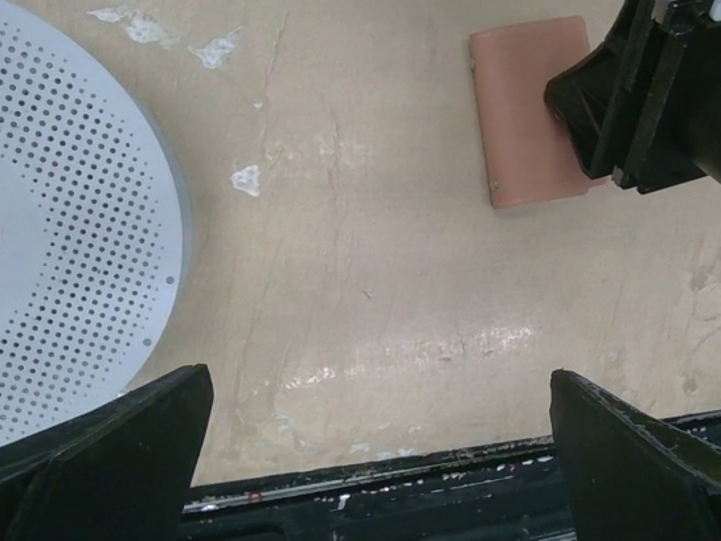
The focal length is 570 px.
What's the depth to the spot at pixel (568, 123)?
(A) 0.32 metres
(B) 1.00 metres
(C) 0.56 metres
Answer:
(A)
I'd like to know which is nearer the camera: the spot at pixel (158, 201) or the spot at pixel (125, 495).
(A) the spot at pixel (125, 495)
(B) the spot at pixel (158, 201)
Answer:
(A)
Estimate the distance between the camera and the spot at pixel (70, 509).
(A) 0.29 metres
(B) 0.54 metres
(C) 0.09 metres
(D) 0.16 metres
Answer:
(C)
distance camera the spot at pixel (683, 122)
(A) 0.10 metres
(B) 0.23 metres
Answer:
(B)
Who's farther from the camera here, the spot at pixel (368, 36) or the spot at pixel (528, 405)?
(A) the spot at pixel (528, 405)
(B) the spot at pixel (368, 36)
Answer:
(A)
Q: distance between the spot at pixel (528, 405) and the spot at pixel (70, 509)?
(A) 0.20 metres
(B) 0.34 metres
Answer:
(B)
